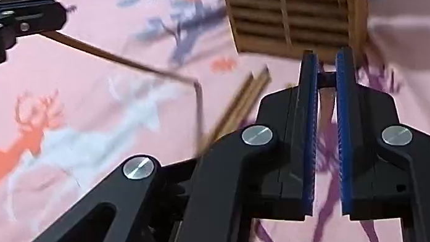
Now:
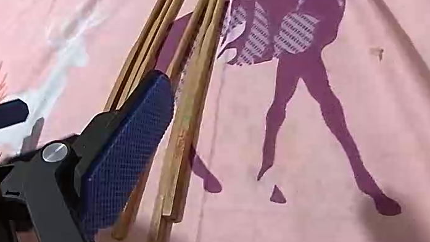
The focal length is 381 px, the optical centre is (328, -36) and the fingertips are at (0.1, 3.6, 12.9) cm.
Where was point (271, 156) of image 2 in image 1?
[319, 238]
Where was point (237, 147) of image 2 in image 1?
[295, 228]
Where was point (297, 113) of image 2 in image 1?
[340, 214]
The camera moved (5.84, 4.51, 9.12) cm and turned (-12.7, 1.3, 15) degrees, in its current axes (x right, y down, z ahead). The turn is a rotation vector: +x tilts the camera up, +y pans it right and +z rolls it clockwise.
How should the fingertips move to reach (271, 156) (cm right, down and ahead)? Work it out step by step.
In image 1: (319, 238)
Lens distortion: too large to triangulate
Estimated depth: about 16.2 cm
Right of the camera: about -2.7 cm
Down from the camera: about 9.1 cm
From the fingertips = (right, down, depth) - fingertips = (-2.7, 9.1, 16.2) - (0.1, 3.6, 12.9) = (-2.8, 5.5, 3.3) cm
Would closing now pinch that exact spot? no
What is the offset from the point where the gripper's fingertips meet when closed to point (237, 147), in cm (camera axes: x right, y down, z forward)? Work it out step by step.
In image 1: (295, 228)
Lens distortion: too large to triangulate
Estimated depth: about 16.9 cm
Right of the camera: about -4.5 cm
Down from the camera: about 9.1 cm
From the fingertips = (right, down, depth) - fingertips = (-4.5, 9.1, 16.9) - (0.1, 3.6, 12.9) = (-4.6, 5.5, 4.0) cm
Would closing now pinch that exact spot? no
